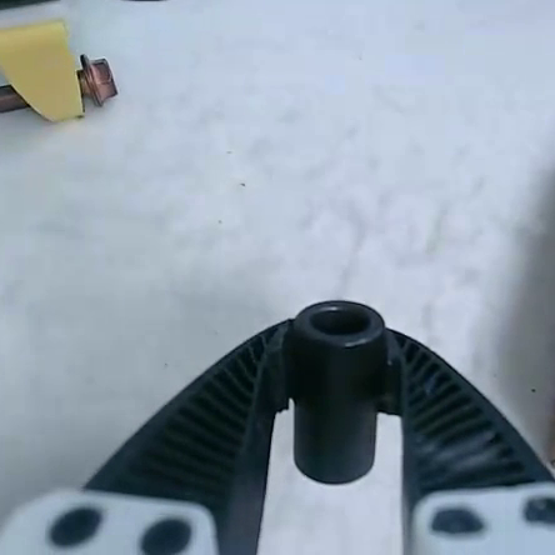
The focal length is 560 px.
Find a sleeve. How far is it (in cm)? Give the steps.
Location: (335, 393)
Endpoints: (331, 483), (341, 302)
Span in pixels = sqrt((341 - 331)^2 + (483 - 302)^2) = 181 px
True span: about 4.2 cm
Distance = focal length * true span / span in pixels = 560 * 4.2 / 181 = 13.0 cm
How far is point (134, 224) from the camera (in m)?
0.21
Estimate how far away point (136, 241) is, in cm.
20.9
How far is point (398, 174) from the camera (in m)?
0.25
